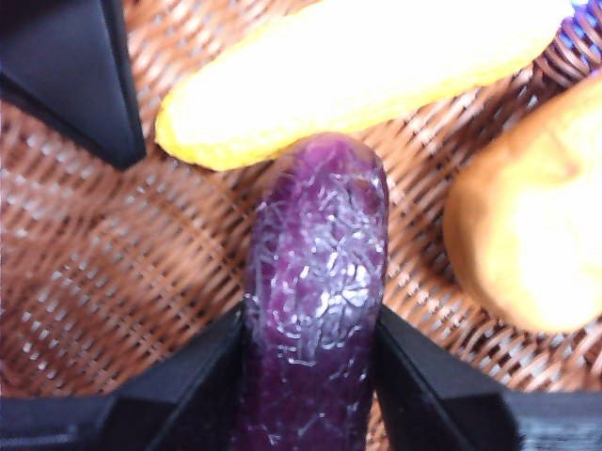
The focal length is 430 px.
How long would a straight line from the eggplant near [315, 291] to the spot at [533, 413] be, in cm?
4.9 centimetres

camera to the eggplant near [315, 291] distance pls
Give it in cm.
9.4 centimetres

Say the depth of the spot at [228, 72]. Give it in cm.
12.4 centimetres

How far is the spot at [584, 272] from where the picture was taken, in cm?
11.8 centimetres

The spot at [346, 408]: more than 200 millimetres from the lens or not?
no

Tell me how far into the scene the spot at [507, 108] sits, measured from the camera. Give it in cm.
15.3 centimetres

